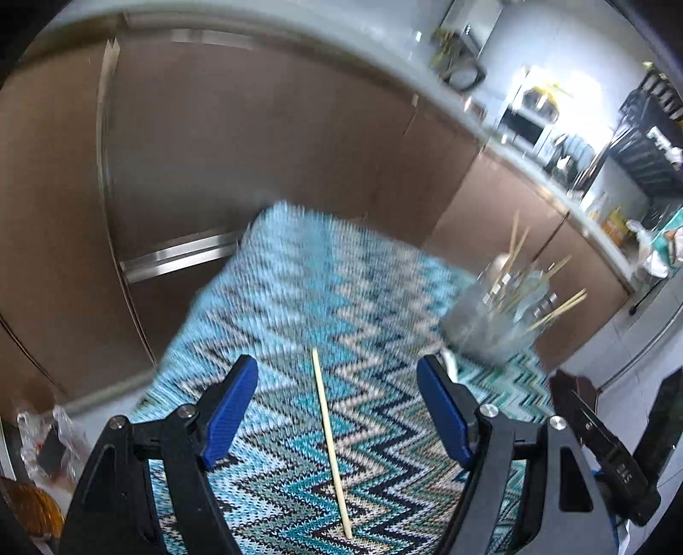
The single wooden chopstick @ 330,442 is how far from the camera?
1) 36.1 cm
2) 11.8 cm
3) 20.7 cm
4) 6.8 cm
3) 20.7 cm

The spot at 460,406 is how far from the camera?
1) 7.6 cm
2) 5.4 cm
3) 2.7 cm
4) 3.8 cm
1) 7.6 cm

The zigzag-patterned cloth @ 299,298 is how far from the camera?
1) 16.0 cm
2) 32.1 cm
2) 32.1 cm

The spot at 403,289 is how far from the camera?
1) 79.5 cm
2) 306.8 cm
3) 40.5 cm
4) 156.1 cm
3) 40.5 cm

The spot at 233,86 is how far from the camera?
1) 23.0 cm
2) 16.4 cm
3) 32.2 cm
1) 23.0 cm

The spot at 503,246 is how far from the camera?
1) 25.4 cm
2) 39.2 cm
3) 93.8 cm
4) 60.7 cm
3) 93.8 cm

Quick one: depth of the spot at 302,164?
1) 40.9 cm
2) 83.0 cm
1) 40.9 cm

How far does the spot at 395,365 lie from the point of view of this shot?
1) 29.7 cm
2) 11.7 cm
3) 47.2 cm
4) 18.6 cm
1) 29.7 cm

